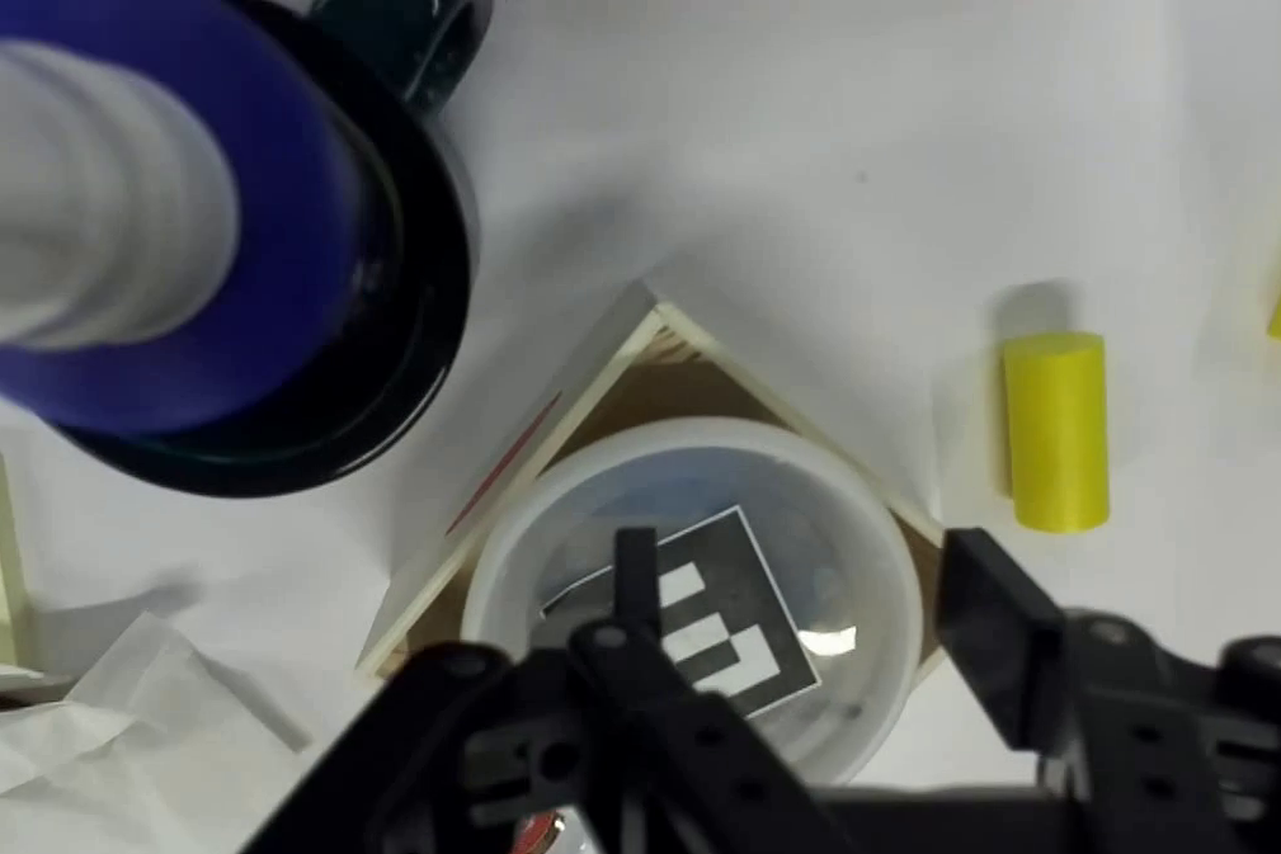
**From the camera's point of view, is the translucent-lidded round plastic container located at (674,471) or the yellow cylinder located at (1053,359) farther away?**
the yellow cylinder

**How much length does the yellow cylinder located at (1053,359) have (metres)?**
0.064 m

